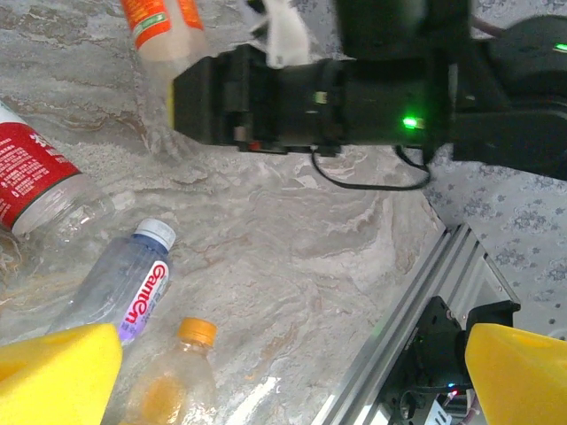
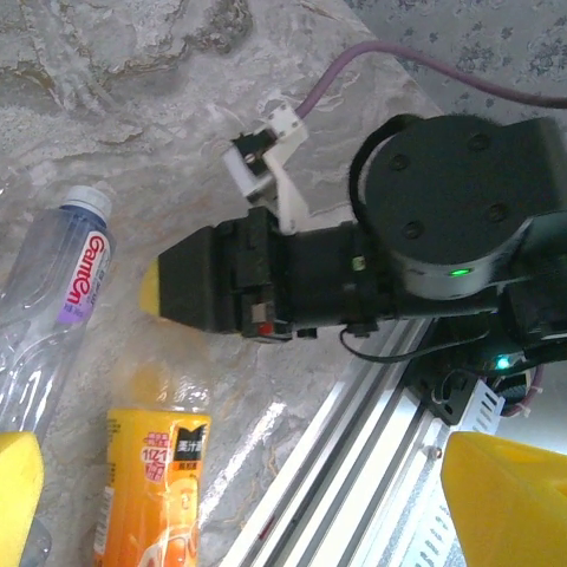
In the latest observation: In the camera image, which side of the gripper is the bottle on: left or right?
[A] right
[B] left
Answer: B
